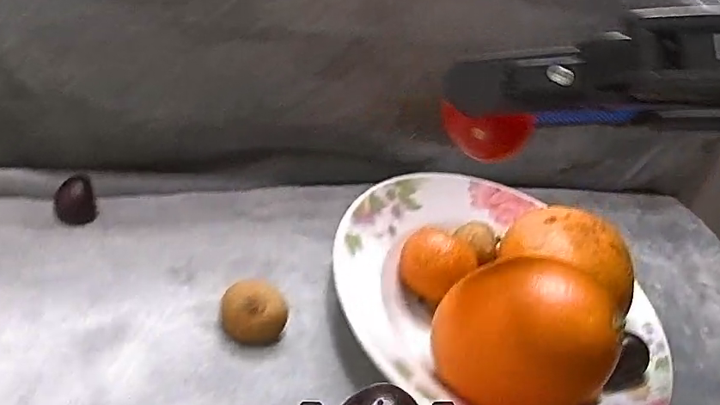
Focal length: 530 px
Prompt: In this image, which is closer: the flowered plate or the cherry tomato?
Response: cherry tomato

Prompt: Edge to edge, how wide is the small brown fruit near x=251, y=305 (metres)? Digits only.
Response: 0.027

